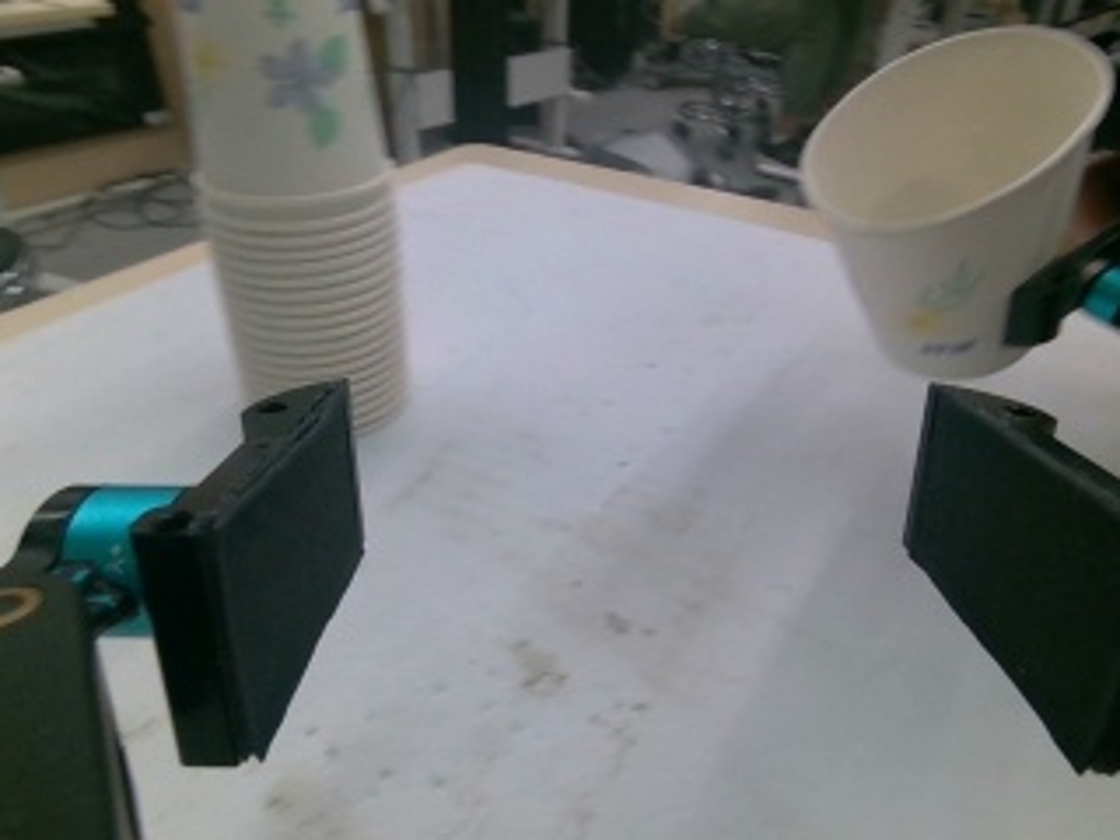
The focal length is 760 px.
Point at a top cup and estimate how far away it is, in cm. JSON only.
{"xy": [285, 120], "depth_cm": 24.9}
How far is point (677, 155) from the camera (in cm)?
203.1
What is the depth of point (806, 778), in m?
0.203
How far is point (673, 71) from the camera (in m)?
3.684
